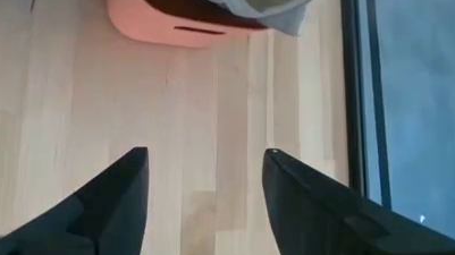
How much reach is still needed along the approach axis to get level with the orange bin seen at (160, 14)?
25.7 centimeters

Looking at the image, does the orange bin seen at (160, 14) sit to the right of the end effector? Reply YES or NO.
NO

